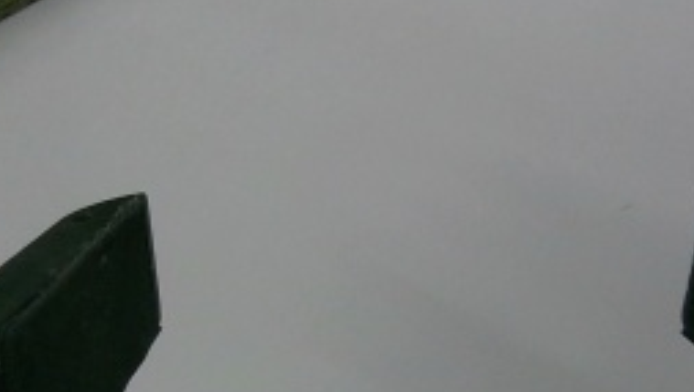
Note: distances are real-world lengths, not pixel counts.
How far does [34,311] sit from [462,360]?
169mm

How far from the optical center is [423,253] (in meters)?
0.242

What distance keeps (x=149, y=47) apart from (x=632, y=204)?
286 millimetres

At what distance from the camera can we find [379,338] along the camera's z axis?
221 millimetres

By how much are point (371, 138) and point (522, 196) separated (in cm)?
7.8

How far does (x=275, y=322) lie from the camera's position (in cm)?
23.2

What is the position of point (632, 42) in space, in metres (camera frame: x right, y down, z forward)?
(0.153, -0.082, 0.312)

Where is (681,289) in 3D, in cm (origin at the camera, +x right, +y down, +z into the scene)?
(12.4, 3.4, 21.6)

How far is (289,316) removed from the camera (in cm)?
23.2

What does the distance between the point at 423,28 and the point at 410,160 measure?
105 millimetres

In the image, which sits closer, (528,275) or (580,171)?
(528,275)

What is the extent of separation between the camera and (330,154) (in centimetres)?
28.7

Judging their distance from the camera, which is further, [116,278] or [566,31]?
[566,31]

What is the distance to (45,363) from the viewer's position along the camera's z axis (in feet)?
0.224

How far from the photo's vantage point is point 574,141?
0.271 metres

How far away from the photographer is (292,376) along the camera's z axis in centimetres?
21.6

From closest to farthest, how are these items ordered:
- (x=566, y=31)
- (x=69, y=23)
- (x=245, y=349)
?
(x=245, y=349) → (x=566, y=31) → (x=69, y=23)

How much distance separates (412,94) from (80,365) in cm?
25.3

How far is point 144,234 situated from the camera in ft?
0.300

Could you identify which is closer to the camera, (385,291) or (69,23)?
(385,291)

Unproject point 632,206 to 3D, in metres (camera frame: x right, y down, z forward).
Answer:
(0.119, 0.005, 0.243)

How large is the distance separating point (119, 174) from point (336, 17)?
15.8 centimetres

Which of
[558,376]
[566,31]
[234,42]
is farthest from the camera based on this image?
[234,42]
